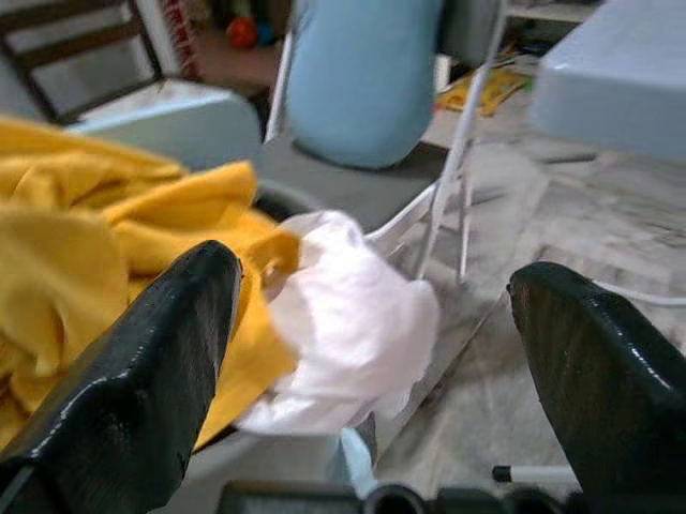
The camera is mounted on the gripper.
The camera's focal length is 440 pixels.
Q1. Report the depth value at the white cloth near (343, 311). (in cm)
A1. 29.6 cm.

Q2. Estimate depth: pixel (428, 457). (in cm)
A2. 82.7 cm.

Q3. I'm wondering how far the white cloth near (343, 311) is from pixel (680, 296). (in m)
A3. 1.110 m.

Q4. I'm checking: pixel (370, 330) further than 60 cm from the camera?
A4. Nope.

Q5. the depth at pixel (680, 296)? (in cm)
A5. 104.7 cm.

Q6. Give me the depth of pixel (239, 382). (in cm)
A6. 24.8 cm.

